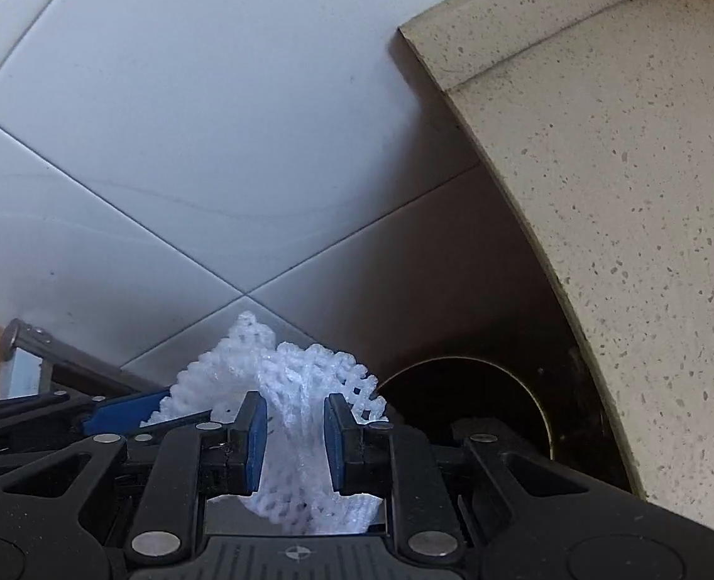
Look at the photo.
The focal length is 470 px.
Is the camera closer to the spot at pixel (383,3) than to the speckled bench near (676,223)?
No
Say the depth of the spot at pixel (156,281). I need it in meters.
Roughly 0.334 m
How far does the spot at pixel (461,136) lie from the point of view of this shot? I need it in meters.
Roughly 0.282 m
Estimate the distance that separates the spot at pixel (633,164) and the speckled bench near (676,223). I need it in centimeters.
Roughly 3.2 cm
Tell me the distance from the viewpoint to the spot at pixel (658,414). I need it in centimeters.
Roughly 12.2 cm
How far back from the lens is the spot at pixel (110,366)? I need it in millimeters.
Roughly 404 mm
